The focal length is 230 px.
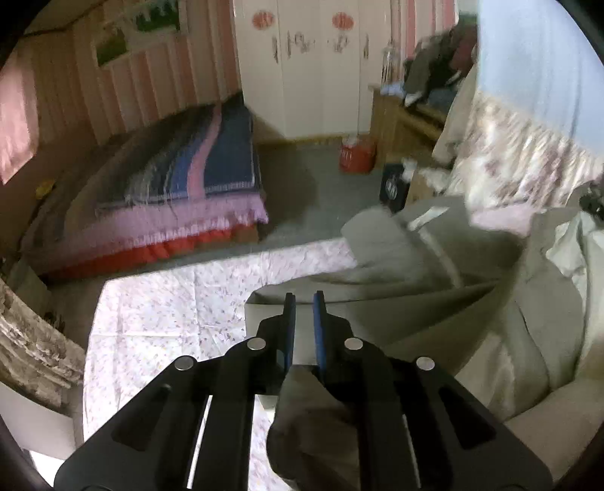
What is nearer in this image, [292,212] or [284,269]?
[284,269]

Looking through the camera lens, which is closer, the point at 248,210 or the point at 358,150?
the point at 248,210

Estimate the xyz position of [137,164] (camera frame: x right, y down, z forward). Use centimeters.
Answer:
(-103.0, -48.8, 113.2)

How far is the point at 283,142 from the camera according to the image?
7.466 feet

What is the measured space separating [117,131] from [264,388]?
339.6 centimetres

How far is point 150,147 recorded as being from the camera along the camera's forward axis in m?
1.317

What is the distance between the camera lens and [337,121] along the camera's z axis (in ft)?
7.301

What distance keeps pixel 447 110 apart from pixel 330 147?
1448mm

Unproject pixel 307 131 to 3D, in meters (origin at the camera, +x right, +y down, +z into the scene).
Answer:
(0.057, -1.158, 2.248)

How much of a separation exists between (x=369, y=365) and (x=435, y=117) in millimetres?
1441

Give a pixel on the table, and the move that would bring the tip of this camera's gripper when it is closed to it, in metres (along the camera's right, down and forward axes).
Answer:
[169, 301], offset (-0.183, 0.047, 0.148)

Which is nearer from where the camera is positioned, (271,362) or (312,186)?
(271,362)

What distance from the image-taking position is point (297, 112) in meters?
2.079

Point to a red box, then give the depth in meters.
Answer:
(356,157), 1.778 meters

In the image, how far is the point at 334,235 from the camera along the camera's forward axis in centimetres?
137.8

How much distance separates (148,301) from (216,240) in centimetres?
97.5

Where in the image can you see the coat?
[471, 301]

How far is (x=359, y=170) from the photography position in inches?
72.83

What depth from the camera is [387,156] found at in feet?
5.339

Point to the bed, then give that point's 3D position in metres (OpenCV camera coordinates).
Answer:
[181,189], at (-0.549, -0.240, 0.943)

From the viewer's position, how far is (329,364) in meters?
0.073
